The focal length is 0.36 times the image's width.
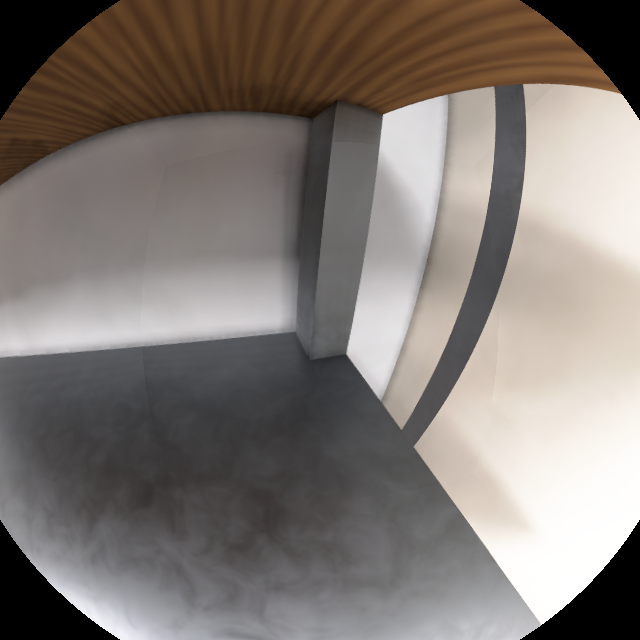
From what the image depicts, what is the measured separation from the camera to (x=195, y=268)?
471 millimetres

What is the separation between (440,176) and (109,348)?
1.144 meters

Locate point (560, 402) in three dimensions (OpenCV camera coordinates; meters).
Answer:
(0.562, 0.193, 0.289)

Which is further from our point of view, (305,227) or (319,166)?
(305,227)

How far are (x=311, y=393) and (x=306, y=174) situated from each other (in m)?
0.488

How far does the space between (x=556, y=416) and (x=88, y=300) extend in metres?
1.212

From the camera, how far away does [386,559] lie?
0.170 metres

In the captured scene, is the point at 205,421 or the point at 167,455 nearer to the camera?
the point at 167,455

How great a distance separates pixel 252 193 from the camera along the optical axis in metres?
0.436

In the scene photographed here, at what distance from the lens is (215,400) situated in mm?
396

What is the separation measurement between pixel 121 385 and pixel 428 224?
0.965 m

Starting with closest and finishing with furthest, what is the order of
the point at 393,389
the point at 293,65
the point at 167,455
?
the point at 293,65 → the point at 167,455 → the point at 393,389

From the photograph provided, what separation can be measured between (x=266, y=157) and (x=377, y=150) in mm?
238

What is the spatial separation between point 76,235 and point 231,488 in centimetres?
64.6

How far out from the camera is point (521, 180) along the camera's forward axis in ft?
1.067

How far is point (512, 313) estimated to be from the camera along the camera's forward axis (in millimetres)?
432

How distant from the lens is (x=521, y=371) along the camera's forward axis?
0.407 m

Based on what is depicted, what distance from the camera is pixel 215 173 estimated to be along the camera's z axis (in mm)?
383

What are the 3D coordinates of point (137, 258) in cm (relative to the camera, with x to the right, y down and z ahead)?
(-42.8, -14.4, 39.9)

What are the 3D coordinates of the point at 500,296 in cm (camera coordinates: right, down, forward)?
(47.3, -6.2, 46.3)

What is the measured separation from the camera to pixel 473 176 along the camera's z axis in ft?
1.498

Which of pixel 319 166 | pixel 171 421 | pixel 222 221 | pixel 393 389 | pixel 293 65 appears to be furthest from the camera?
pixel 393 389

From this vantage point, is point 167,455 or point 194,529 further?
point 167,455
